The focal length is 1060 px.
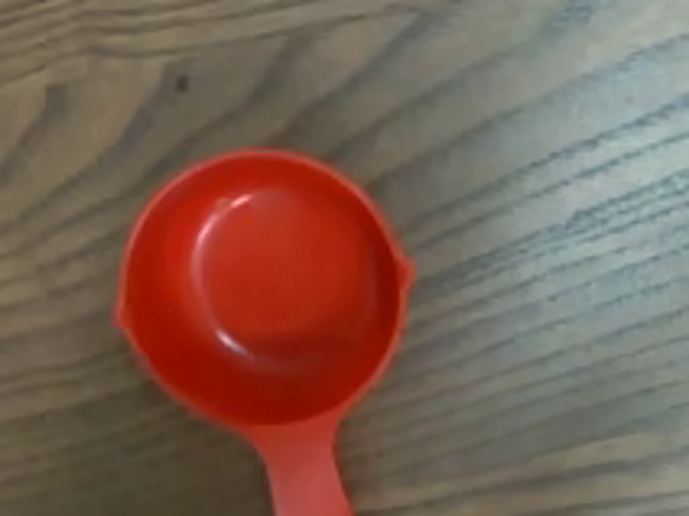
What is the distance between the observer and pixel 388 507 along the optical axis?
275 millimetres

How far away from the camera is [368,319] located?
0.263 metres

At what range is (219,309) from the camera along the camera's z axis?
0.897 feet

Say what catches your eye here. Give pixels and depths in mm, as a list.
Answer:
- red scoop (271,290): 272 mm

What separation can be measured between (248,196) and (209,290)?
1.02 inches

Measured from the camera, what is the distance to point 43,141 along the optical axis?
28.7cm

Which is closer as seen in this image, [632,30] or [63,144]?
[632,30]

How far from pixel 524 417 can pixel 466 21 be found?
102mm

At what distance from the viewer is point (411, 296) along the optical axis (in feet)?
0.898

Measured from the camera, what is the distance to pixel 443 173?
10.71 inches

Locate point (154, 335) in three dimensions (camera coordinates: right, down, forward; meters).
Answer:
(-0.042, 0.018, 0.258)

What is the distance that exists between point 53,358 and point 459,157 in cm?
11.5

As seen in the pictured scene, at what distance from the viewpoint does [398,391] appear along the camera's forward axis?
0.900 feet

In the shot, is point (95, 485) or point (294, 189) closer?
point (294, 189)

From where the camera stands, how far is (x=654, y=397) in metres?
0.265

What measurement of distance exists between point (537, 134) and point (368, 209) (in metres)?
0.055

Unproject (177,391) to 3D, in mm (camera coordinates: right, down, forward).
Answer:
(-37, 31, 254)
